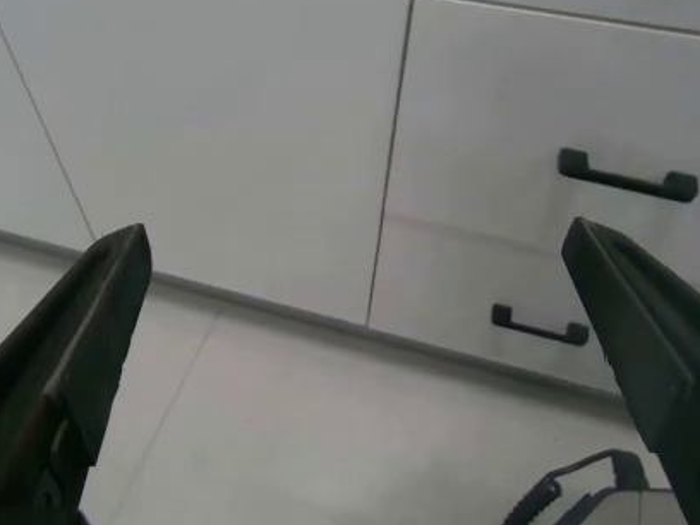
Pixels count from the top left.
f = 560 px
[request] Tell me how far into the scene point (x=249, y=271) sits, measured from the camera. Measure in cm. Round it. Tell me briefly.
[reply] The range from the camera to point (x=249, y=271) is 71 centimeters.
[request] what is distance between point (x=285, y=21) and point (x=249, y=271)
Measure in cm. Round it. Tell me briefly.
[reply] The estimated distance from point (x=249, y=271) to point (x=285, y=21) is 34 centimeters.
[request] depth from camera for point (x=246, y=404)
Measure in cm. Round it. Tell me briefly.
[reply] Looking through the camera, point (x=246, y=404) is about 76 centimeters away.
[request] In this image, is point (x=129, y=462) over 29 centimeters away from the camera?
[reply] Yes
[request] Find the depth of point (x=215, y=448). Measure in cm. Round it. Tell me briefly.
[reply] The depth of point (x=215, y=448) is 72 centimeters.
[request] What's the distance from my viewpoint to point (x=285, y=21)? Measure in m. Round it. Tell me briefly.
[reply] Relative to the camera, point (x=285, y=21) sits at a depth of 0.45 meters.
